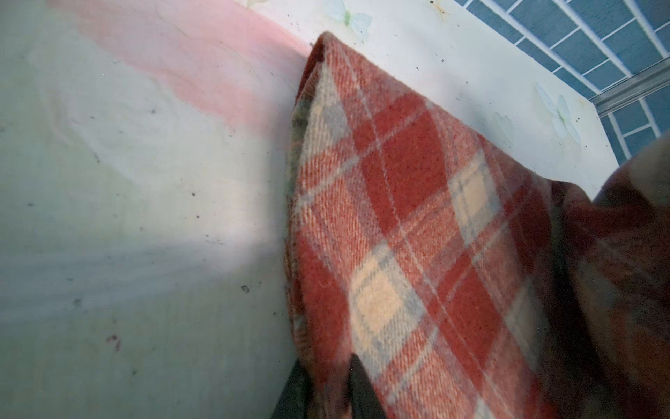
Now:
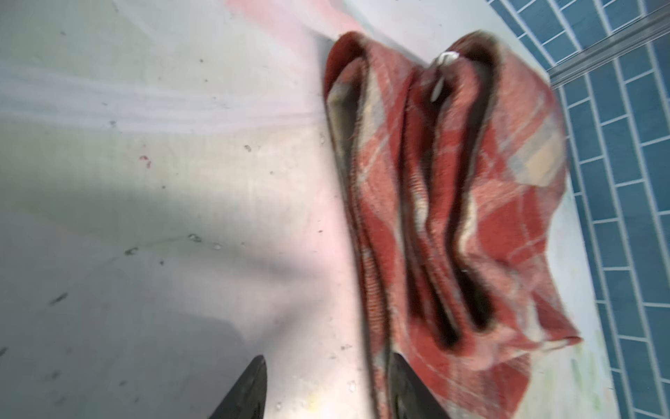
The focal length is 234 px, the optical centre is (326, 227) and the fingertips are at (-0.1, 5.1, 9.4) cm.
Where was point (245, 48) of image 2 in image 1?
[245, 165]
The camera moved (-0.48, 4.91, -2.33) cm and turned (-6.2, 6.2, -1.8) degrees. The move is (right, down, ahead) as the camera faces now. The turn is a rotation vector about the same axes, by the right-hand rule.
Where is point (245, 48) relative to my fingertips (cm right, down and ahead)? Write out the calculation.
Same point in image 1: (245, 165)
Lens distortion: small, but non-square pixels can throw off triangulation
Depth by eye ≈ 12.4 cm
Right of the camera ≈ -4.3 cm
Down from the camera ≈ -8.9 cm
From the fingertips = (right, down, depth) − fingertips = (-4.3, -8.9, 12.4) − (-0.1, 5.1, 9.4) = (-4.2, -14.0, 3.0) cm
Between the fingers? no
